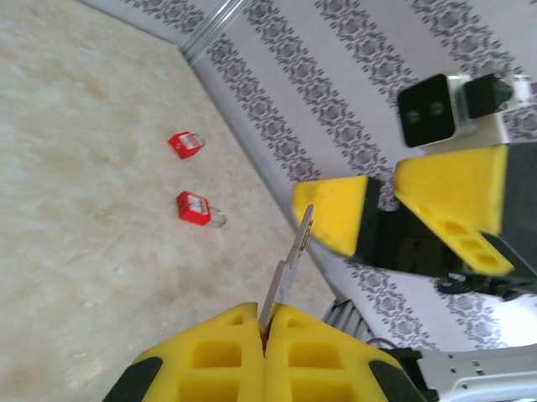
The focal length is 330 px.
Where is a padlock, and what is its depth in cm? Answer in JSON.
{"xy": [196, 211], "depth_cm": 46.6}
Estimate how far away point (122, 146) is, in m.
0.453
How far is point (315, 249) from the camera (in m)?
0.773
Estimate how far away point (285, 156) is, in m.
0.780
